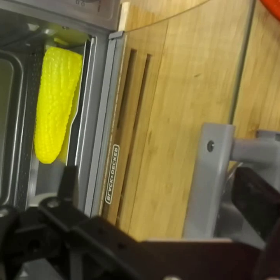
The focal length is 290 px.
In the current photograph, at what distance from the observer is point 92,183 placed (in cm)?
33.7

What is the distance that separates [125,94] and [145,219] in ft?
0.50

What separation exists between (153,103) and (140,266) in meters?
0.28

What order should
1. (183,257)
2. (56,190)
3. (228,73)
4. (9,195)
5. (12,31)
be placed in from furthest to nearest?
(9,195) > (56,190) > (12,31) > (228,73) > (183,257)

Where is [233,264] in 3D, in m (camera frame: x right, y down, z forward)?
(0.028, 0.037, 0.090)

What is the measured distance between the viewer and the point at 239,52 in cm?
27.2

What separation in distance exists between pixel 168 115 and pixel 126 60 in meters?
0.08

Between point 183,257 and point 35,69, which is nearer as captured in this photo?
point 183,257

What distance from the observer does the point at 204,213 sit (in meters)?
0.18

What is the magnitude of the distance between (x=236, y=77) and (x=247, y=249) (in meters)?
0.20

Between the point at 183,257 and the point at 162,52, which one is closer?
the point at 183,257

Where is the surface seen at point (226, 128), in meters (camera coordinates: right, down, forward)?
(0.048, -0.007, 0.168)

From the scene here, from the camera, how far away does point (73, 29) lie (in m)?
0.30

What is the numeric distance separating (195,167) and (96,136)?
170mm

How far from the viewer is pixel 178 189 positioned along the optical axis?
309 mm

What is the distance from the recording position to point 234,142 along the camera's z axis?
0.575 feet

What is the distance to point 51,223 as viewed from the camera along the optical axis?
0.10m

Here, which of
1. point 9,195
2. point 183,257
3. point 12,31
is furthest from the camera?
point 9,195

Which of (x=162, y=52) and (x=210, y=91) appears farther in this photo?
(x=162, y=52)

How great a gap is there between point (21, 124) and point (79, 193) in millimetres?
231

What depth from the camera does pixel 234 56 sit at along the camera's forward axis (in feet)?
0.91

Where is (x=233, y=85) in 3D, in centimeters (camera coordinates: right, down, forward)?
(8.4, -5.0, 27.4)

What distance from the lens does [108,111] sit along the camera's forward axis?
1.088 ft
